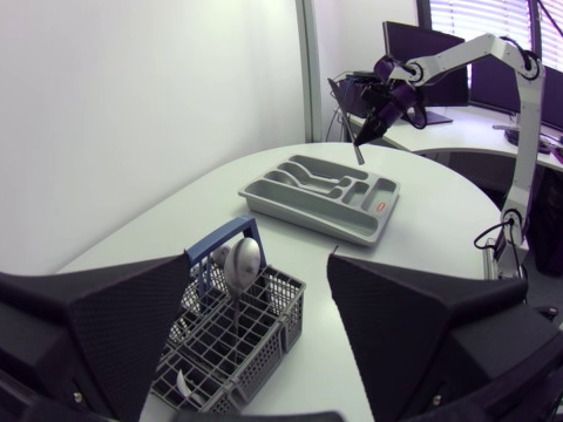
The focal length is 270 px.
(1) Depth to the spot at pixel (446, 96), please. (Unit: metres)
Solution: 1.214 m
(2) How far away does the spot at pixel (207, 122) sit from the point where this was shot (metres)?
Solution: 0.866 m
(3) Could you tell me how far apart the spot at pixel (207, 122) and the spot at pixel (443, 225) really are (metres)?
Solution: 0.805 m
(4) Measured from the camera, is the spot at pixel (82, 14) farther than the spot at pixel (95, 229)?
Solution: no
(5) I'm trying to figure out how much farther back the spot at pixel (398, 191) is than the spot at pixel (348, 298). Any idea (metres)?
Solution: 0.573 m
